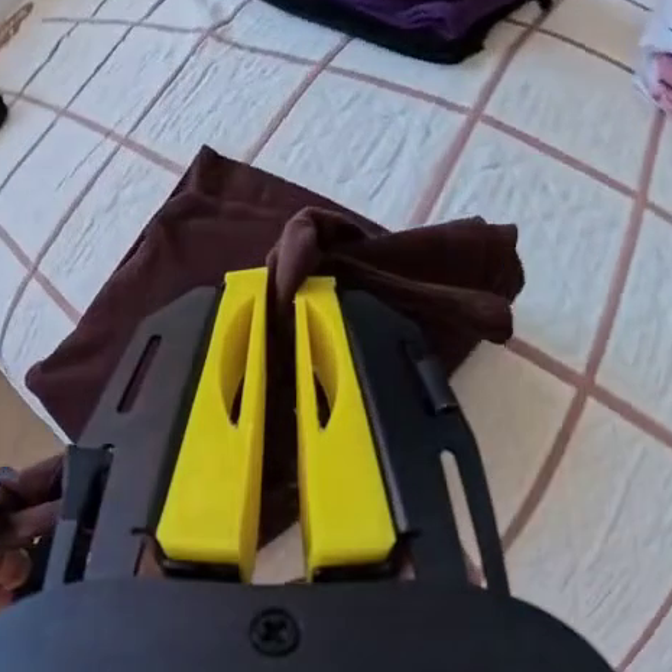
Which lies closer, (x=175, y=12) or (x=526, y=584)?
(x=526, y=584)

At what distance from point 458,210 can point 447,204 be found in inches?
0.44

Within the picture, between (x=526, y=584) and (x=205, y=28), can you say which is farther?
(x=205, y=28)

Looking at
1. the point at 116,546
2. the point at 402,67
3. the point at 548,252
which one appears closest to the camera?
the point at 116,546

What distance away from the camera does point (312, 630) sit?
45 millimetres

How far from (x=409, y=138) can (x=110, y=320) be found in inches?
13.15

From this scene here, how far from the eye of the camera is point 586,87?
1.150ft

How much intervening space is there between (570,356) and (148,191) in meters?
0.43

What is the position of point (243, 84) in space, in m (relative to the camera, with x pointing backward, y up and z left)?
(-0.403, 0.288, 0.099)

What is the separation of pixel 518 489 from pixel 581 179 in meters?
0.28

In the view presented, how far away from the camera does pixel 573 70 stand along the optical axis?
0.36 m

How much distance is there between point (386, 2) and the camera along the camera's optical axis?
14.14 inches

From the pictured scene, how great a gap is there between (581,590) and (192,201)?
476 millimetres

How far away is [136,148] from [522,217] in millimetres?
415

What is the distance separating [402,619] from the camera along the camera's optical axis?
0.05 metres

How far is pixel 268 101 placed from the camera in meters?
0.39

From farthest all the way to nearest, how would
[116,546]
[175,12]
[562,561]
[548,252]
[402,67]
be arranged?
[175,12]
[402,67]
[548,252]
[562,561]
[116,546]

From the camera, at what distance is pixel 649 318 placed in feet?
0.96

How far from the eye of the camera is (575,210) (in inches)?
12.65

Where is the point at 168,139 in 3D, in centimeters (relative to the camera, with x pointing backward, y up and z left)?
(-39.8, 22.2, 18.4)

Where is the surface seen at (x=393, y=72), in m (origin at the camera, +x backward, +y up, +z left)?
(-0.381, 0.279, -0.068)

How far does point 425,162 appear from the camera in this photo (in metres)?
0.35

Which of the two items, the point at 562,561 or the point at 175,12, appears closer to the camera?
the point at 562,561
